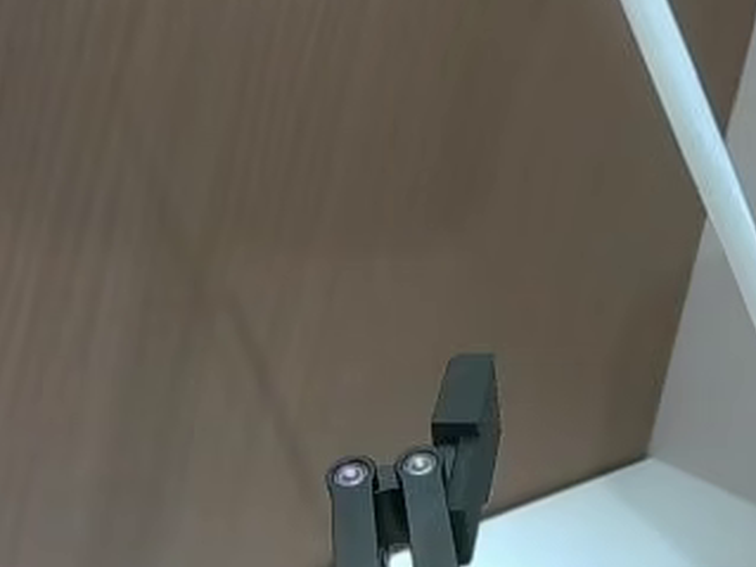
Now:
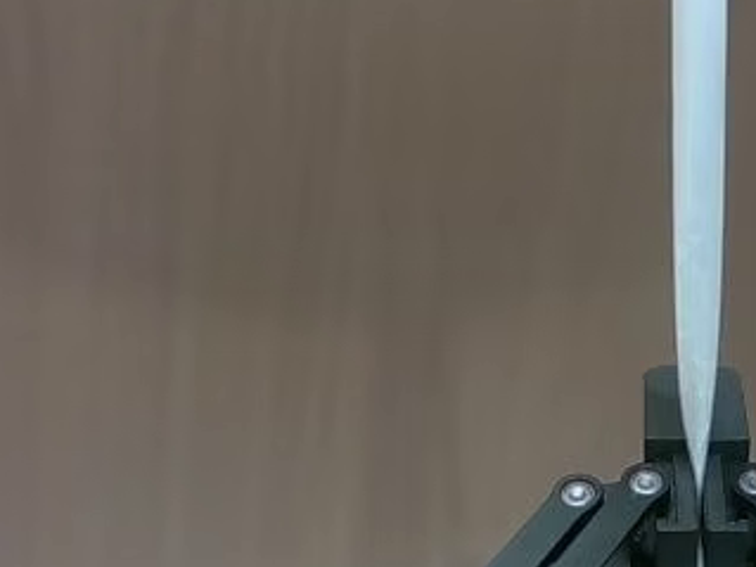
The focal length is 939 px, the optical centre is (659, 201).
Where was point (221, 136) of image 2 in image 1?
[12, 53]
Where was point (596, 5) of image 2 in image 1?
out of view
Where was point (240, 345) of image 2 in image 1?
[11, 253]
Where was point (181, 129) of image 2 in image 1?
out of view
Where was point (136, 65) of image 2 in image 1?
out of view
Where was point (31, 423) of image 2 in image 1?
out of view
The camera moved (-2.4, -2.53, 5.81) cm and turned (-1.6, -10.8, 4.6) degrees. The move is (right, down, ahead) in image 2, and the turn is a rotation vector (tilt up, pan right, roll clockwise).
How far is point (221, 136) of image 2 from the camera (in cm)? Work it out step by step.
In image 1: (12, 53)
Lens distortion: too large to triangulate
Estimated depth ≈ 31.1 cm
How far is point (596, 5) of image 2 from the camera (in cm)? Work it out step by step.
In image 1: out of view, so can't triangulate
Estimated depth ≈ 44.0 cm
